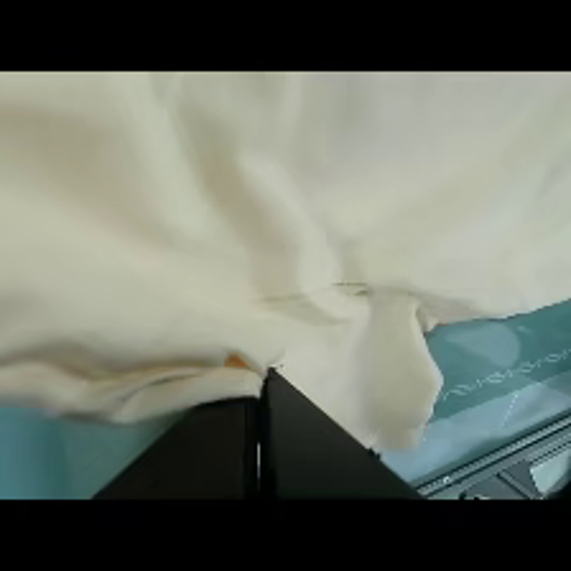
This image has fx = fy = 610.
Along the camera's viewing axis, the spot at pixel (526, 452) is 0.45 m out.
The distance between the lens and the spot at pixel (518, 421) is 0.43 m.
Comparing the spot at pixel (490, 444) with the spot at pixel (462, 350), the nearer to the camera is the spot at pixel (462, 350).
As far as I can tell, the spot at pixel (495, 437) is 0.42 m from the camera.
The spot at pixel (495, 391) lies at roughly 0.38 m from the camera.
